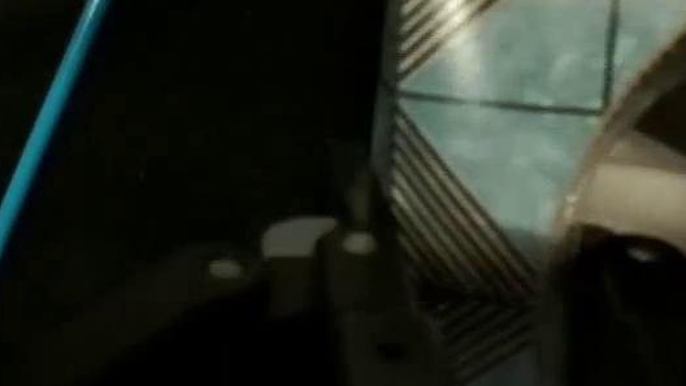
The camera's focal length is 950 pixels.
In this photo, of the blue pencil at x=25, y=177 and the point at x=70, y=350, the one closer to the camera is the point at x=70, y=350.
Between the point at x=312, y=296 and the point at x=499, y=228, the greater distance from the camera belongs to the point at x=499, y=228.
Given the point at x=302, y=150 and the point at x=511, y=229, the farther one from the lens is the point at x=302, y=150.
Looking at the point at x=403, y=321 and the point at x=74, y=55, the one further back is the point at x=74, y=55.
